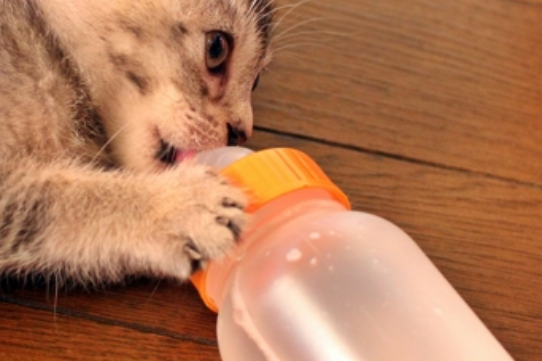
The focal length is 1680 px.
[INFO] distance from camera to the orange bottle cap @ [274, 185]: 43.9 cm
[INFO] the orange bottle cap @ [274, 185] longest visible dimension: 4.5 cm
